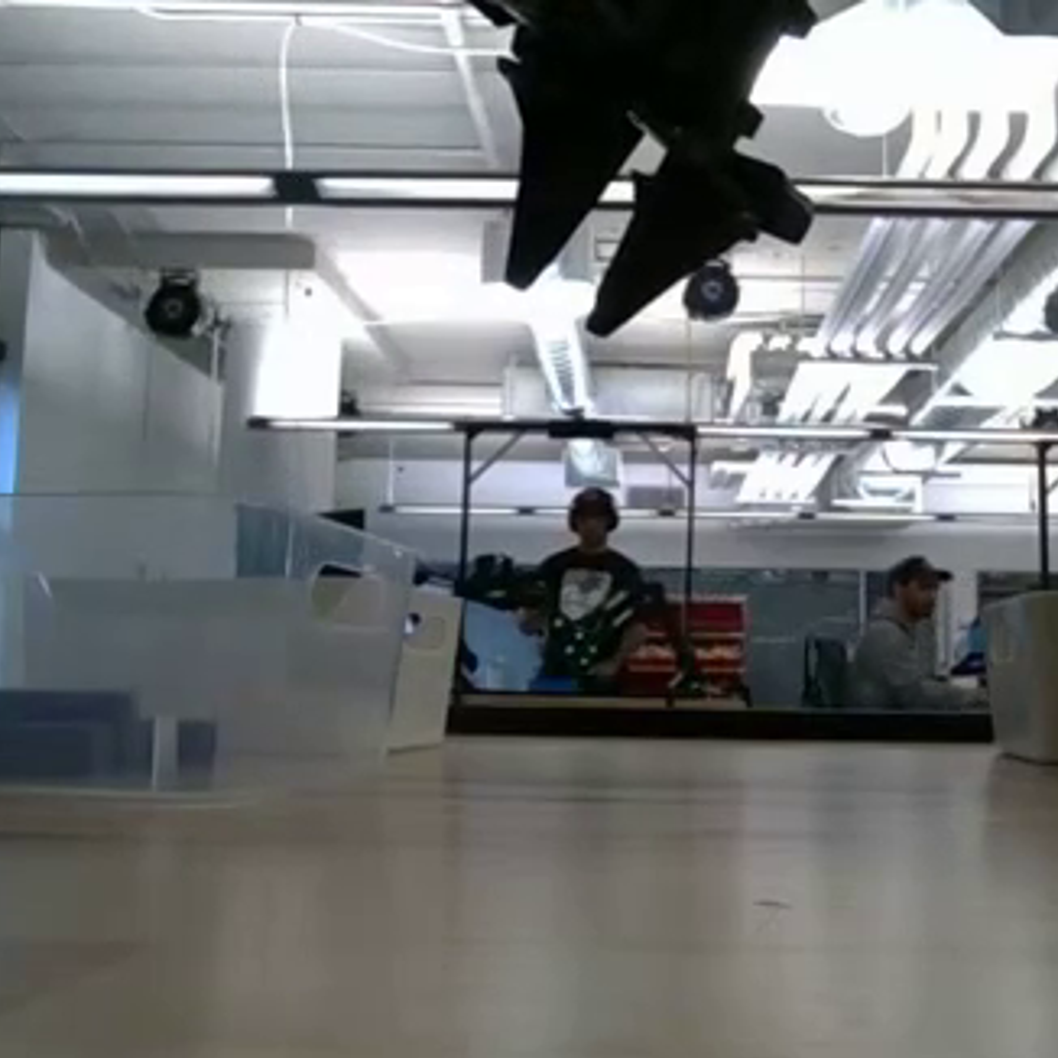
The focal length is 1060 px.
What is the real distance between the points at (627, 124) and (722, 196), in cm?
8.2
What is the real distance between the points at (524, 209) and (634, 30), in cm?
7.8
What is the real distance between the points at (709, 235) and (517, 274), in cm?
8.3
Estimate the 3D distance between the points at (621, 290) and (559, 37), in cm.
12.5
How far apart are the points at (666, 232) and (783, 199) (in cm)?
5.1
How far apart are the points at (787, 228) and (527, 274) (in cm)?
12.4
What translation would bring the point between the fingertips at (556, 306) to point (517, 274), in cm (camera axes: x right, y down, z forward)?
-1.3, -0.6, -2.5
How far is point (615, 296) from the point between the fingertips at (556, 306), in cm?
2.9
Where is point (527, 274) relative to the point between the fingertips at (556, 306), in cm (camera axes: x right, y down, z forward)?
-0.9, -0.5, -2.8
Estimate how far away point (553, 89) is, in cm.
36.5
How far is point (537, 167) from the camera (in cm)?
39.5
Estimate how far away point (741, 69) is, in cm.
39.4
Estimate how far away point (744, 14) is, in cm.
38.4
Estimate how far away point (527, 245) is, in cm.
40.0
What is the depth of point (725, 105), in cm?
39.8
